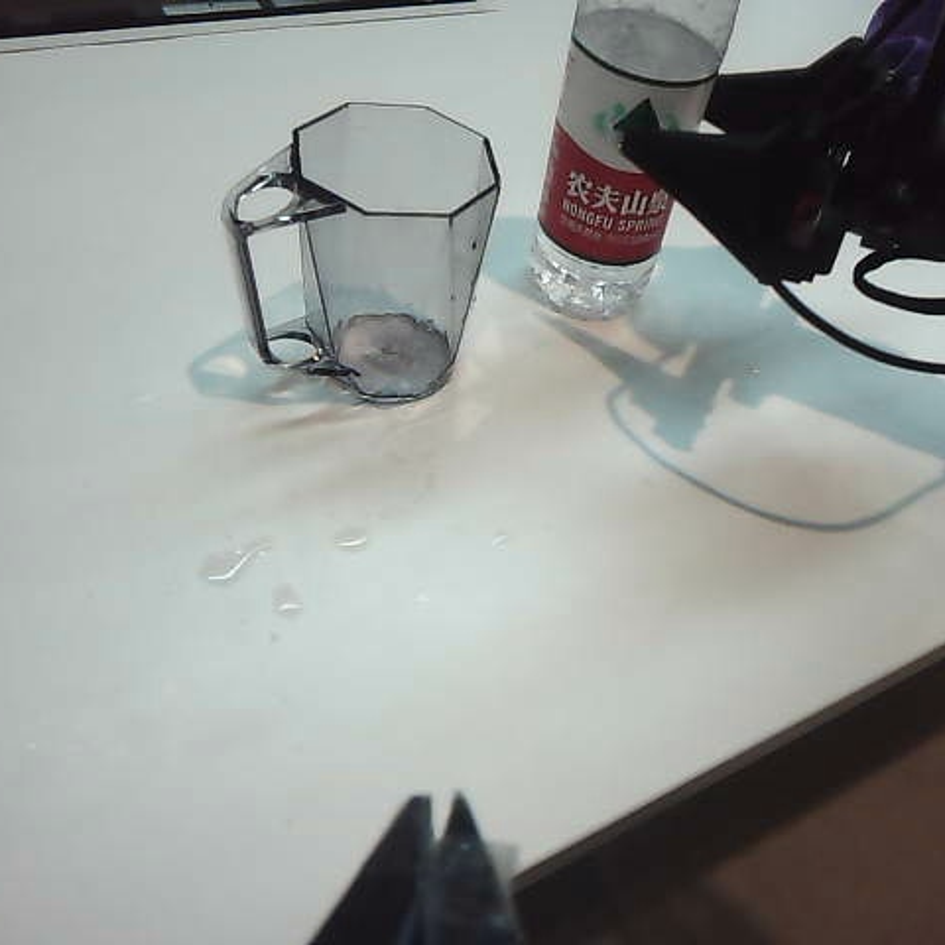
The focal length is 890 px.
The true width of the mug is 3.9 inches.
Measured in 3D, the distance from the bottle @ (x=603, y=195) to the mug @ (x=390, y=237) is 4.8 inches.
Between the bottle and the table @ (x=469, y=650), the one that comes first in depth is the table.
